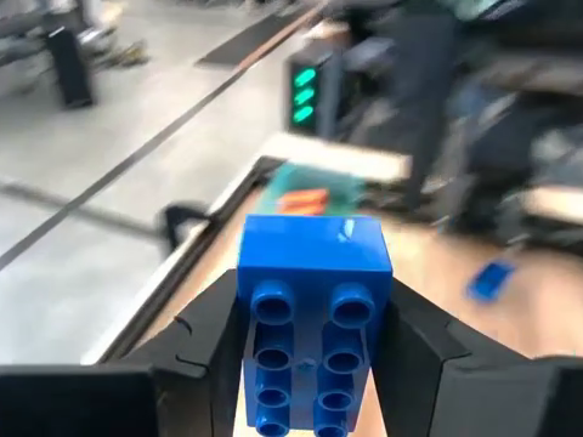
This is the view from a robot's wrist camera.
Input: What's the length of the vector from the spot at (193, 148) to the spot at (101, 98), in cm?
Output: 129.5 centimetres
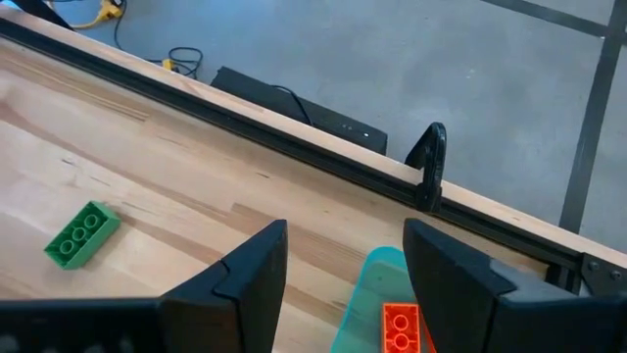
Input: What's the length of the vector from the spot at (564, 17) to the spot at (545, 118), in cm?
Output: 56.3 centimetres
